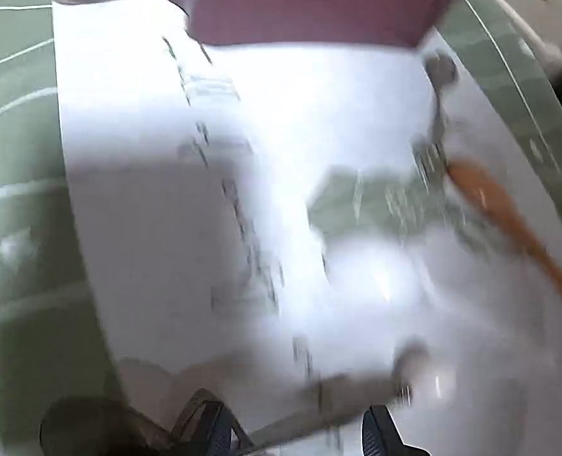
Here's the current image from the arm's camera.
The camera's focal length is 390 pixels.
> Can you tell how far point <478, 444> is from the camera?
0.136 m
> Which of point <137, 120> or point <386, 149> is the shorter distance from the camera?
point <137, 120>
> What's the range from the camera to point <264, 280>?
0.144 m
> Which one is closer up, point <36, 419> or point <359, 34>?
point <36, 419>
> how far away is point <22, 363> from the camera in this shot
0.102 m
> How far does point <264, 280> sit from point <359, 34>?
0.179 m
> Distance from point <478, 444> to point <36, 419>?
0.175 m
